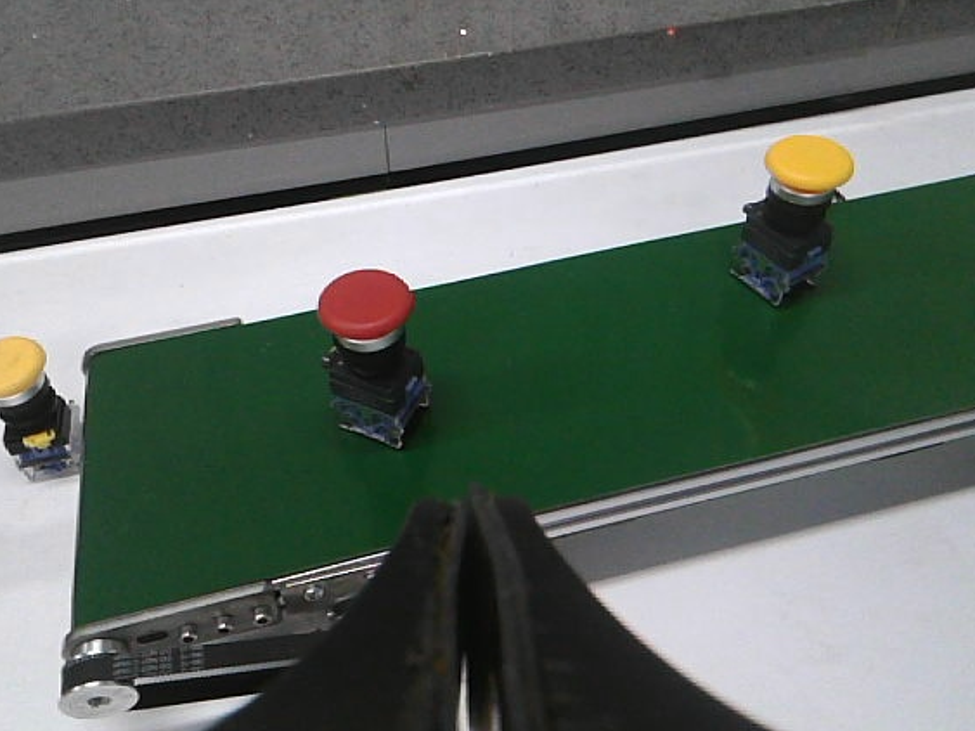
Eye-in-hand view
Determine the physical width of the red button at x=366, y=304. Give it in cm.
about 3.6 cm

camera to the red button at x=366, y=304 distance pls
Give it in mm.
about 329 mm

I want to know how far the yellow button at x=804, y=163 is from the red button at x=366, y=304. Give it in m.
about 0.213 m

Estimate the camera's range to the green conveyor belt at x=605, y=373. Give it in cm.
about 40.4 cm

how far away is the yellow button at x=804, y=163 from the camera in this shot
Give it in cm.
about 39.0 cm

